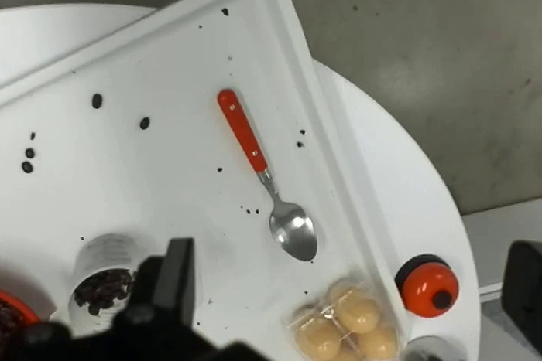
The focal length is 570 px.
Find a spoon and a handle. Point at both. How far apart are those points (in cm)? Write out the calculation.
Spoon: pixel (289, 223), depth ≈ 58.5 cm
Handle: pixel (228, 100), depth ≈ 52.5 cm
Difference across the image ≈ 13.3 cm
Depth difference = 58.5 - 52.5 = 6.0 cm
Straight-line distance = sqrt(difference across the image^2 + depth difference^2) = sqrt(13.3^2 + 6.0^2) = 14.6 cm
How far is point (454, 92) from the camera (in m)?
1.609
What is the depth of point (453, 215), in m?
0.680
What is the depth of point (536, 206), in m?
1.719
